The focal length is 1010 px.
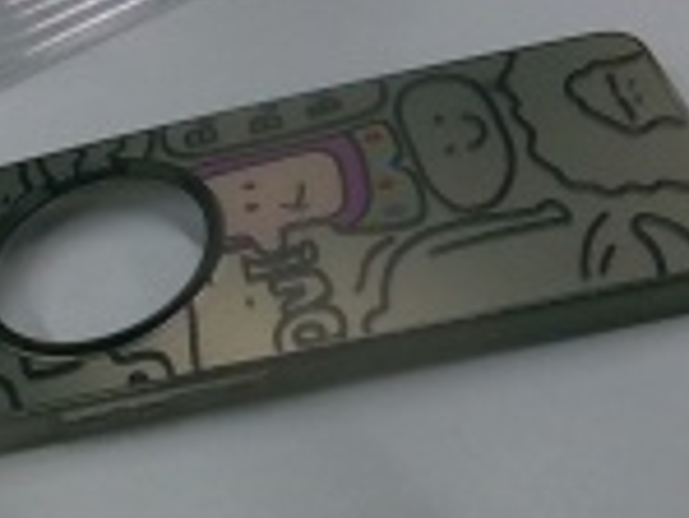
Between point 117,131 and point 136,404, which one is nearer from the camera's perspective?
point 136,404

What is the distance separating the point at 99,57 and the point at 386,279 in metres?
0.132

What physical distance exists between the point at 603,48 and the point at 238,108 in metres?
0.084

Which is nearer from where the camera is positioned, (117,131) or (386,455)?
(386,455)

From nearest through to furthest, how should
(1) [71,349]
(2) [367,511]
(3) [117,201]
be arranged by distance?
(2) [367,511]
(1) [71,349]
(3) [117,201]

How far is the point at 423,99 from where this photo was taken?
23.2cm

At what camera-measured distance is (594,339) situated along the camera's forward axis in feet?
0.636

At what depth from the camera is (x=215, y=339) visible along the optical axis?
192 millimetres

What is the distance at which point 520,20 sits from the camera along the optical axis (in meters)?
0.268

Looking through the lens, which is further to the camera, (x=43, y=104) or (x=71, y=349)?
(x=43, y=104)

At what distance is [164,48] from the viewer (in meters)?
0.284

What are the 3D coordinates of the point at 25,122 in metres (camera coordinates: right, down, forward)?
(-0.086, -0.037, 0.269)

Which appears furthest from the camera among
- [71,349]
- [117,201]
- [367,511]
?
[117,201]

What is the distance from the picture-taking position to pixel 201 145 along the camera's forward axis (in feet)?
0.762

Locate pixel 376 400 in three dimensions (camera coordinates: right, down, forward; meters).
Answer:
(0.006, 0.027, 0.191)

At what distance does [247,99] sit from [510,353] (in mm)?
106

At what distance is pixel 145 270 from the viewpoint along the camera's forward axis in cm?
22.3

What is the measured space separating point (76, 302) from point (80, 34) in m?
0.106

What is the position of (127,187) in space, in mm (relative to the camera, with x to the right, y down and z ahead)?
(-53, -17, 243)

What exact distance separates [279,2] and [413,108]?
80mm

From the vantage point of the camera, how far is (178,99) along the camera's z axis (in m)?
0.266

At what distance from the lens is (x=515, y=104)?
227mm

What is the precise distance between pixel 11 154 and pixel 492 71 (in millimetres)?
124
